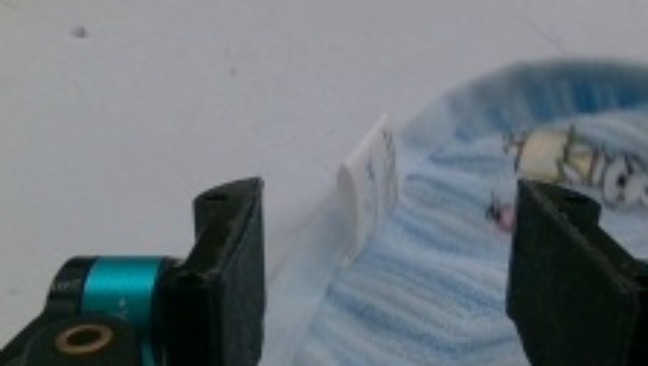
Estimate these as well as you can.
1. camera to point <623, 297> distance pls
7.1 cm from the camera.
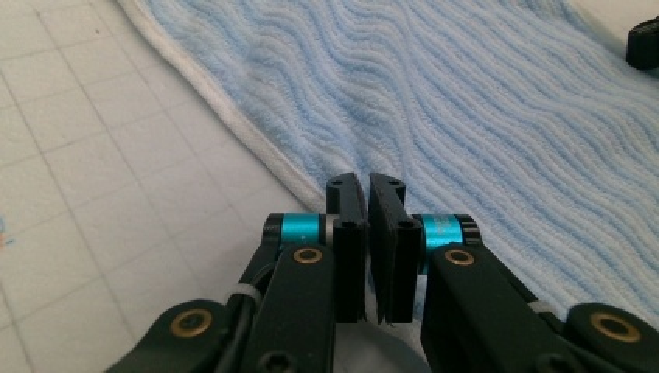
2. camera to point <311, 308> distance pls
5.6 cm from the camera.
